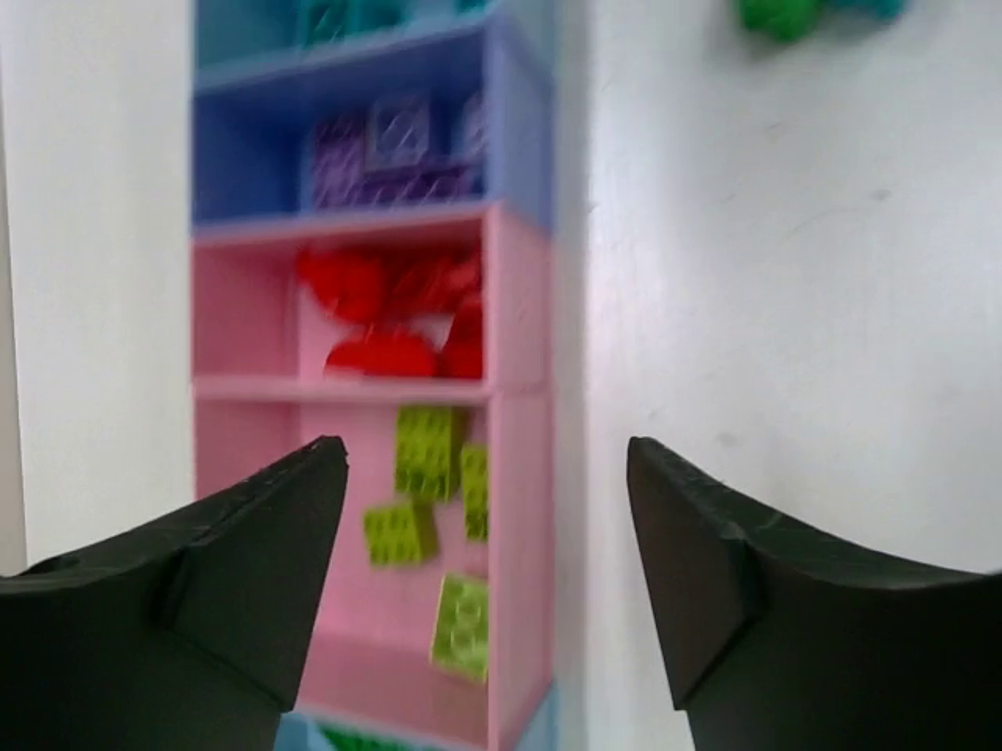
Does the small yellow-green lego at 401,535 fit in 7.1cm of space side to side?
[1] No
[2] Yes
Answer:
2
